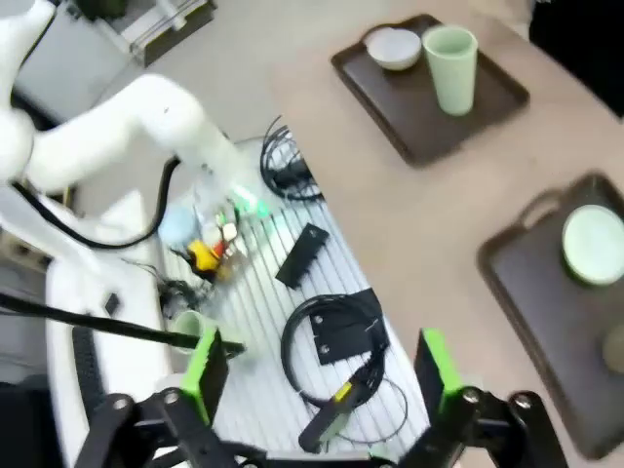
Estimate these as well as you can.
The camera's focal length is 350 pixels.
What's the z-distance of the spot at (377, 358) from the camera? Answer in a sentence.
The distance from the camera to the spot at (377, 358) is 631 millimeters.
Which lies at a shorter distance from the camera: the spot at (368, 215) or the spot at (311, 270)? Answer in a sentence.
When the spot at (368, 215) and the spot at (311, 270) are compared by distance to the camera, the closer is the spot at (368, 215).
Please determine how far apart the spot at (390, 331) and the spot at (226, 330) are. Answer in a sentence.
A string stretched from the spot at (390, 331) to the spot at (226, 330) would measure 346 millimeters.
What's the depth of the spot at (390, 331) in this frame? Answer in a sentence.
The spot at (390, 331) has a depth from the camera of 653 millimeters.
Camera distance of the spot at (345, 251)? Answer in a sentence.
Looking through the camera, the spot at (345, 251) is about 760 millimeters away.
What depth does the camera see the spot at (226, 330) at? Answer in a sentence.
The picture puts the spot at (226, 330) at a depth of 733 millimeters.
